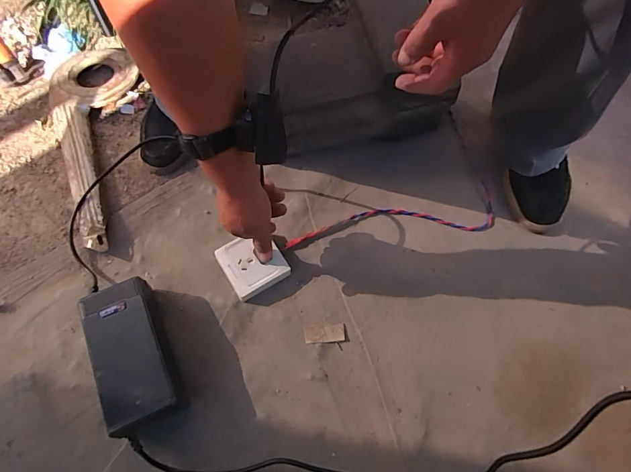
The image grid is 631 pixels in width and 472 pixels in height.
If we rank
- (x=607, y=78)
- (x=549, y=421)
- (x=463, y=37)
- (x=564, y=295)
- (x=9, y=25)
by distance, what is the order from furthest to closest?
(x=9, y=25) > (x=564, y=295) > (x=549, y=421) > (x=607, y=78) > (x=463, y=37)

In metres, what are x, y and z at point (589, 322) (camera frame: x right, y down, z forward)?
(0.417, 0.131, 0.584)

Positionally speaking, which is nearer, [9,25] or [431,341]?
[431,341]

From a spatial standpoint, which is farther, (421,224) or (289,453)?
(421,224)

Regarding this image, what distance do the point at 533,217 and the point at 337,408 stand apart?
1.438 feet

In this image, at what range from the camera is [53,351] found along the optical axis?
1.712ft

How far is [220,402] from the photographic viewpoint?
1.662 feet

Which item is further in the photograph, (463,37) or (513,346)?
(513,346)

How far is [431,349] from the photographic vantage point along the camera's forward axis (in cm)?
55.0

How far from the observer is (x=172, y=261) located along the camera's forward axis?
23.00 inches

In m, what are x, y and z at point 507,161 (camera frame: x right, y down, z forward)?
(0.337, -0.132, 0.675)

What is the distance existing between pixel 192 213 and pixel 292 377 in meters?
0.297

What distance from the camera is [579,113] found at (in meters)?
0.514

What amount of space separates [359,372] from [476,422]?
0.164 metres

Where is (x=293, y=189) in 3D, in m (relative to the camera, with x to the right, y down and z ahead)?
(-0.038, -0.080, 0.654)

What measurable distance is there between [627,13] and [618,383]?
0.473 m

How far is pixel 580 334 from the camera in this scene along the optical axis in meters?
0.576

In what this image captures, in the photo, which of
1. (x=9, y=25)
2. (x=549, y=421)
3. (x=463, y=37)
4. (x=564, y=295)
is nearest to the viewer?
(x=463, y=37)

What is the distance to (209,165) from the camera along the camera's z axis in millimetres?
394

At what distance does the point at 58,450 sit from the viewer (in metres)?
0.466

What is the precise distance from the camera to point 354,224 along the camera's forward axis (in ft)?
2.074

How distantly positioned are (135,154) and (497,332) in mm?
649

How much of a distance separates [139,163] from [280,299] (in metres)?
0.345
